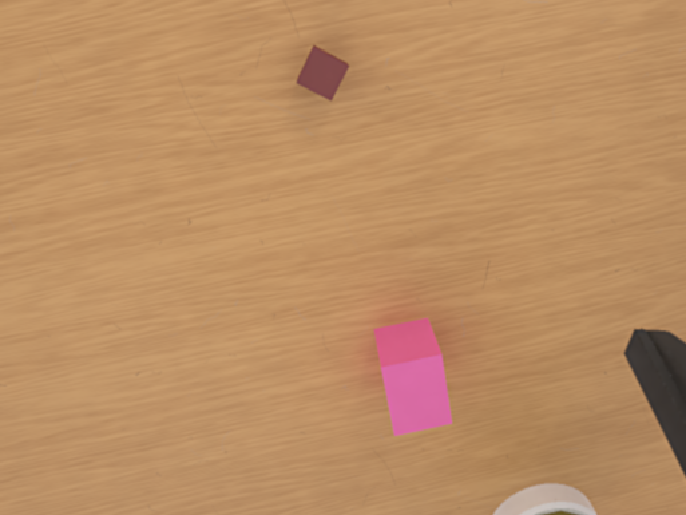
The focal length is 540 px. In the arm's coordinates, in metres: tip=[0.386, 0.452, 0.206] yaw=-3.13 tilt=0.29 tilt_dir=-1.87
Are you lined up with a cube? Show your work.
Cube: at (322, 72)
Going straight down, the gripper lands at: (309, 104)
Offset right in the image: about 0.008 m
Offset up in the image: about 0.020 m
Image right, in the arm's axes = (cos(yaw), sin(yaw)) = (cos(-3.13), sin(-3.13)) = (-1.000, -0.012)
Image up, in the arm's axes = (-sin(yaw), cos(yaw)) = (0.012, -1.000)
Move = offset right * image right + offset up * image up = 0.008 * (-1.000, -0.012) + 0.020 * (0.012, -1.000) = (-0.008, -0.020) m
New position = tip + move = (0.386, 0.452) + (-0.008, -0.020) = (0.378, 0.432) m
Length of the move = sqrt((-0.008)^2 + (-0.020)^2) = 0.022 m
Lined up (within 0.02 m)? 0.022 >= 0.02, so no
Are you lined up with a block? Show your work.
Block: at (413, 376)
Going straight down, the gripper lands at: (309, 104)
Offset right in the image: about 0.061 m
Offset up in the image: about -0.160 m
Image right, in the arm's axes = (cos(yaw), sin(yaw)) = (cos(-3.13), sin(-3.13)) = (-1.000, -0.012)
Image up, in the arm's axes = (-sin(yaw), cos(yaw)) = (0.012, -1.000)
Move = offset right * image right + offset up * image up = 0.061 * (-1.000, -0.012) + (-0.160) * (0.012, -1.000) = (-0.063, 0.159) m
New position = tip + move = (0.386, 0.452) + (-0.063, 0.159) = (0.323, 0.611) m
Length of the move = sqrt((-0.063)^2 + 0.159^2) = 0.171 m
Lined up (within 0.02 m)? 0.171 >= 0.02, so no
